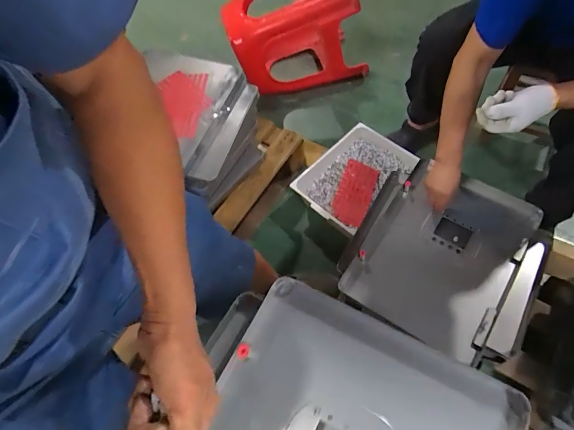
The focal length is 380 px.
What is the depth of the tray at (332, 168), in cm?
127.9
